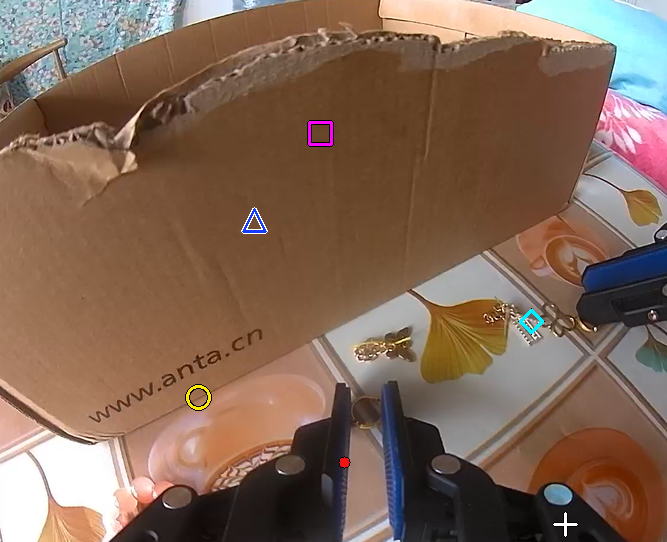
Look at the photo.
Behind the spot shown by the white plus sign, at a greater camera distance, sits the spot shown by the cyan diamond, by 9.1 cm.
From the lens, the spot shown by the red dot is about 7.8 cm away.
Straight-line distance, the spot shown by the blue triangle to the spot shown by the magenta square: 2.7 cm.
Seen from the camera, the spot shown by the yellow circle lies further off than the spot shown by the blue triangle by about 3.5 cm.
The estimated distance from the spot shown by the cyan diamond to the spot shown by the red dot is 10.5 cm.
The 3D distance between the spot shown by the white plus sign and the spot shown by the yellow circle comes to 12.6 cm.
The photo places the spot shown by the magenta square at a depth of 8.4 cm.
